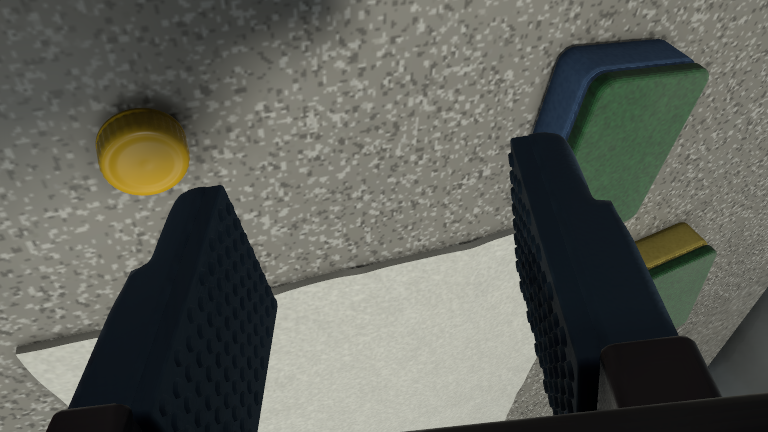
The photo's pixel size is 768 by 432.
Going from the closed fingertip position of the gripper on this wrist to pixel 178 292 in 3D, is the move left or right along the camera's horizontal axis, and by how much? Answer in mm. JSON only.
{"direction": "left", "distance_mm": 33}

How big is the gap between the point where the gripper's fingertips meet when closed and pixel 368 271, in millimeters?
191

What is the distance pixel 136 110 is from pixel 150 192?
31 millimetres

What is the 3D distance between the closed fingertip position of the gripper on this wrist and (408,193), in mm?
170

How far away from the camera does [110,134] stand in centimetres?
20.9

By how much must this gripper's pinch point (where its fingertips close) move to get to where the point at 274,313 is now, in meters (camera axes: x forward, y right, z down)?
(0.011, -0.025, 0.020)

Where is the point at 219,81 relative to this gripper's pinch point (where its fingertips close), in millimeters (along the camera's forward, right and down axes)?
(90, -59, -52)

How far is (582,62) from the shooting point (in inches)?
10.47

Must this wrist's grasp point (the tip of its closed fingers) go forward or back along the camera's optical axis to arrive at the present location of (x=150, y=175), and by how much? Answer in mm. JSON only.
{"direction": "forward", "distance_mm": 90}

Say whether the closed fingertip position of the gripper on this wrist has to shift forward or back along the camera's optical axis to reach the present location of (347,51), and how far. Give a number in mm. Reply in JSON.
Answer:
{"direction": "forward", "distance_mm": 102}

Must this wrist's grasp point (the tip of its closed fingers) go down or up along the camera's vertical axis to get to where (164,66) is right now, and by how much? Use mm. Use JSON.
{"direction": "up", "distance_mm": 55}

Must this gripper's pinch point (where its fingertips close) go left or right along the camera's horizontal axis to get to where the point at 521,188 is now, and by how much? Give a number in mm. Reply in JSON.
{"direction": "right", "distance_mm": 25}

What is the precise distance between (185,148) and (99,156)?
2.9cm

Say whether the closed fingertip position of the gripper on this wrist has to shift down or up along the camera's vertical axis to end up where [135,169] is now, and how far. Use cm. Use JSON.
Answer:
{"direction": "up", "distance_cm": 2.0}

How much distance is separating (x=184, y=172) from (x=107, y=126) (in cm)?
3.0

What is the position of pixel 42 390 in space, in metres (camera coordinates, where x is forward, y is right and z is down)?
(0.294, -0.165, 0.085)

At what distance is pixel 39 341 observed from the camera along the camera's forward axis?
27.2 cm

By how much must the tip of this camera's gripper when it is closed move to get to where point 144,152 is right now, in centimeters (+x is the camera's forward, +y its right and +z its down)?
(8.3, -8.4, -2.5)

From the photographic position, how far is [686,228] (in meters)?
0.42

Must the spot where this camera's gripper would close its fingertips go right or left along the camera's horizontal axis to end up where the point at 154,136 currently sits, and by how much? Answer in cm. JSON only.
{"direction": "left", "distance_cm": 7.9}
